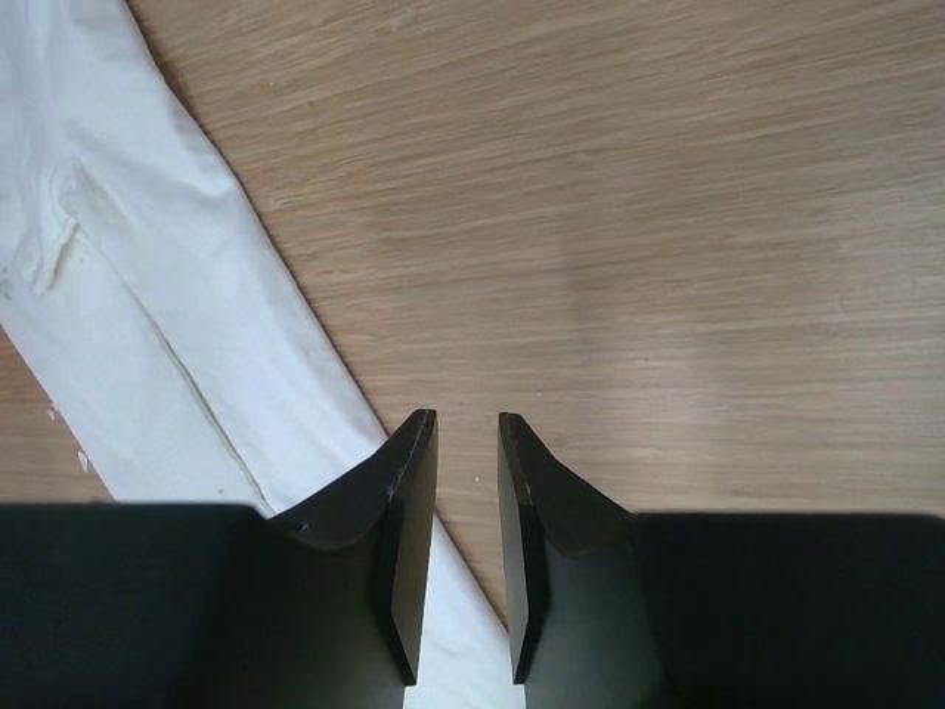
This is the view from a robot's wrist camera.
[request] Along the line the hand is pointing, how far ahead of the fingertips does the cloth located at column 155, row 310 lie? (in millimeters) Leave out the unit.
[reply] 152
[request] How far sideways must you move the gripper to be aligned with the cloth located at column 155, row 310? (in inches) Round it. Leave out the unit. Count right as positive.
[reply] -7
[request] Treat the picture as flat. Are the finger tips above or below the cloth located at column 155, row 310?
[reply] below
